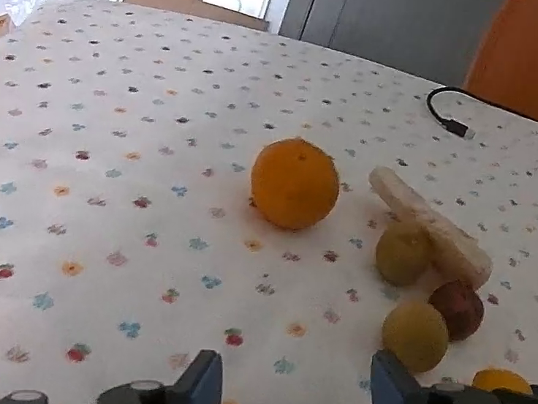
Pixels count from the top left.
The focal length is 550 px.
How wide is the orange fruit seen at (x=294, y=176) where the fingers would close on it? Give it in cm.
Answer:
about 4.1 centimeters
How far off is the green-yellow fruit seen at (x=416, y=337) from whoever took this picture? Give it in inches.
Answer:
about 8.1 inches
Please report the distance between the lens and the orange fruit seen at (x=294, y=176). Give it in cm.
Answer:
about 24.4 centimeters
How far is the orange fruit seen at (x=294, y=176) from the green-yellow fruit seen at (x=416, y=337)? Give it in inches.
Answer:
about 3.6 inches
